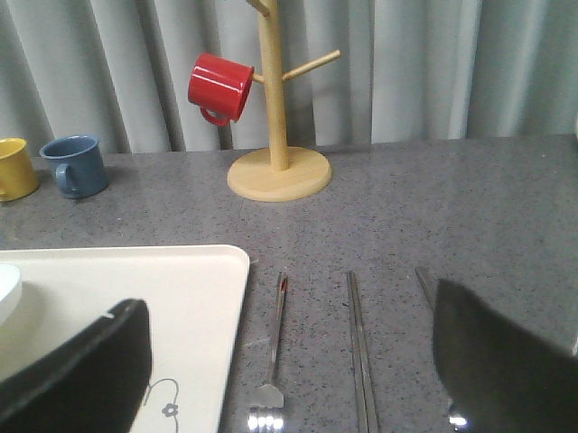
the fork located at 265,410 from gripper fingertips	9.6 inches.
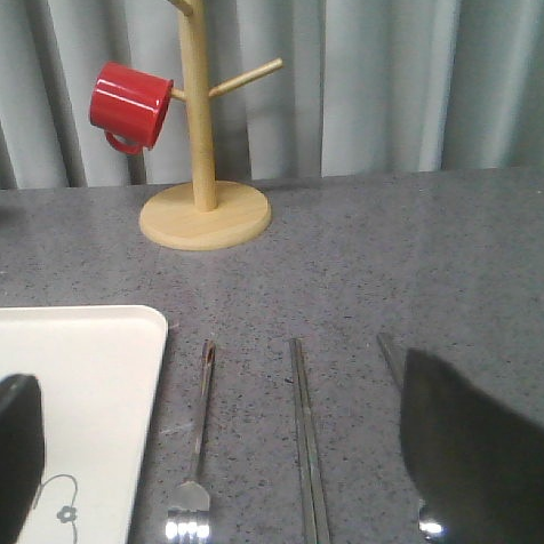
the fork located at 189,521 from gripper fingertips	9.5 inches.
